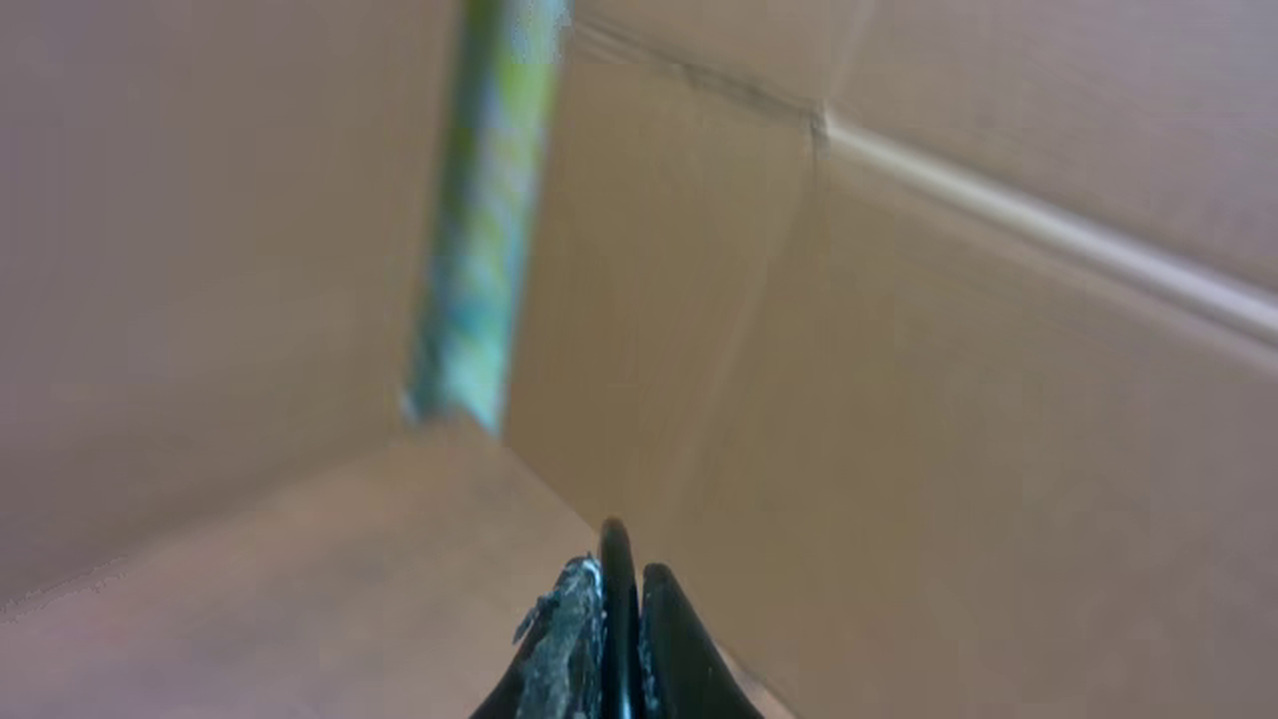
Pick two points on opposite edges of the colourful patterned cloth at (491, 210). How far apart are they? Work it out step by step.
Real size ≈ 7.6 cm
Edge pixels: (442, 203), (534, 217)
Apparent size = √((534 − 442)² + (217 − 203)²) = 93 px
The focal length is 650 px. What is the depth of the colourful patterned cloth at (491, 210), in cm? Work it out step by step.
Distance from the camera = focal length × real size / apparent size = 650 × 7.6 / 93 = 53.1 cm
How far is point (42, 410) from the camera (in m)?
0.384
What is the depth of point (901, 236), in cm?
36.0
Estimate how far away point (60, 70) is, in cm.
30.7
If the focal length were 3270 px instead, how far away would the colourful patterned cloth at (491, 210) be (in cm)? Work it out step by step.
Distance from the camera = focal length × real size / apparent size = 3270 × 7.6 / 93 = 267.2 cm
